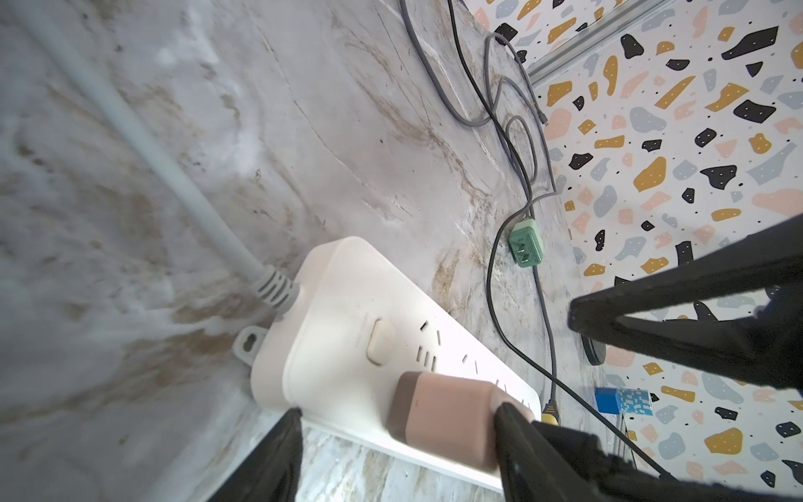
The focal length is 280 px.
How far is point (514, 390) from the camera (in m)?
0.199
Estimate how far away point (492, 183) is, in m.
0.328
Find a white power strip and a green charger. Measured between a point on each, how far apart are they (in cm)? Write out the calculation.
White power strip: at (313, 372), depth ~ 9.5 cm
Green charger: at (525, 241), depth ~ 31.5 cm
Difference in the image plane ~ 18.1 cm
Depth difference = 31.5 - 9.5 = 22.0 cm
Total distance = sqrt(difference in the image plane**2 + depth difference**2) = sqrt(18.1**2 + 22.0**2) = 28.5 cm
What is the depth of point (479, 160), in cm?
31.7
